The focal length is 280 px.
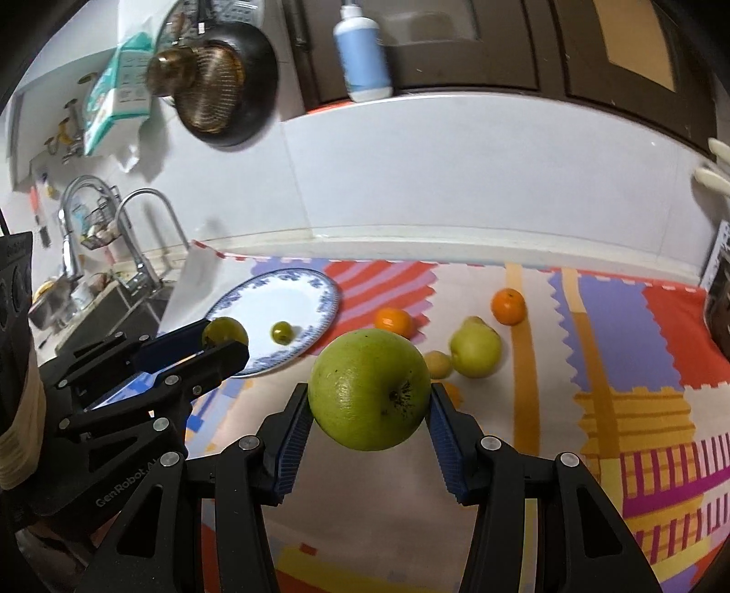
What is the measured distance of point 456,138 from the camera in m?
0.284

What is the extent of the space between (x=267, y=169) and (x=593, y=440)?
0.544m

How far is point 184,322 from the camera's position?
430mm

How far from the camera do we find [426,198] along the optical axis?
0.354m

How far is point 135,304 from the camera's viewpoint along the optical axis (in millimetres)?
548

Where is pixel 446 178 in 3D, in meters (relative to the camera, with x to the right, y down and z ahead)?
(0.100, -0.175, 0.325)

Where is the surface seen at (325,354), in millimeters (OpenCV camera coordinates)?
(-17, 15, 105)

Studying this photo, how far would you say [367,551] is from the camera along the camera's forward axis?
0.148m

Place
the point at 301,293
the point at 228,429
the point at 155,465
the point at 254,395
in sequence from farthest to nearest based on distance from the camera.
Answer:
the point at 301,293 > the point at 254,395 > the point at 228,429 > the point at 155,465

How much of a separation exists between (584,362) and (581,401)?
0.051 m

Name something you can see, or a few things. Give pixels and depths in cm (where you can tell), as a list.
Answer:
- large green fruit (369,396): 9.0 cm
- mat (638,365)

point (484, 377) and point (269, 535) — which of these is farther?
point (484, 377)

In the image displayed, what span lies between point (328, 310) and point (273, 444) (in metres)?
0.273

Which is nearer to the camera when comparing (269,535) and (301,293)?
(269,535)

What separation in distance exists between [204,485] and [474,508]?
186 millimetres

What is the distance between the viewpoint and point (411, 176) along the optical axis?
0.338 meters

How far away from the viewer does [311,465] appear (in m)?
0.210

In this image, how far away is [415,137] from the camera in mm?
299
